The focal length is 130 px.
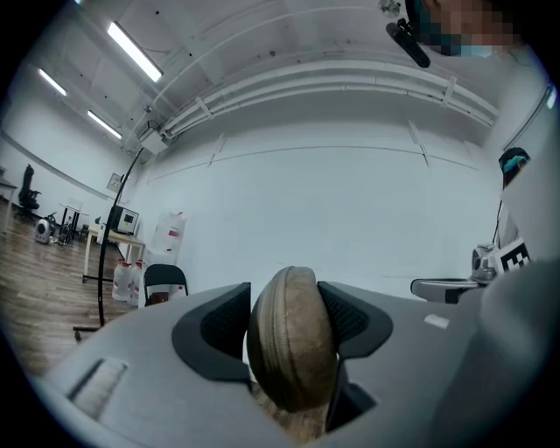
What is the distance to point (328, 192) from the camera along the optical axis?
3.231 ft

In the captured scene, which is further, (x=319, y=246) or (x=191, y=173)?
(x=191, y=173)

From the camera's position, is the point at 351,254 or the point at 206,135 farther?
the point at 206,135

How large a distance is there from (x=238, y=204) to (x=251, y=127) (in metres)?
1.205

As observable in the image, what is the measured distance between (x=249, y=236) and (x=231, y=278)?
0.385 m

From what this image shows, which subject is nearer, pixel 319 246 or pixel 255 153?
pixel 319 246

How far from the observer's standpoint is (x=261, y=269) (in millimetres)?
963

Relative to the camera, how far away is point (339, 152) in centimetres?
106.0

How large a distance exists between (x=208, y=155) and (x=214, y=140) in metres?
0.330

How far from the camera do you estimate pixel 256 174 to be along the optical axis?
4.098 feet

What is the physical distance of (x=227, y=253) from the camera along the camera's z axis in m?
1.089

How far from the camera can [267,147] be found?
1.327m

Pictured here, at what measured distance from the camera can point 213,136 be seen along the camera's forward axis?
181.3cm

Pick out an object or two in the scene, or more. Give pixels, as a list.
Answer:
- brown case (292, 349)

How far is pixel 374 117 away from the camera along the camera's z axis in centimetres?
107.0

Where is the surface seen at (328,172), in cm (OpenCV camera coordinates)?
(39.0, -41.5, 103.4)

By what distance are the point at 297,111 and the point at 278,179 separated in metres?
1.129

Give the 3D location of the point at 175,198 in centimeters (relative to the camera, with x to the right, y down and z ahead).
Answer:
(-155.5, -35.4, 161.1)
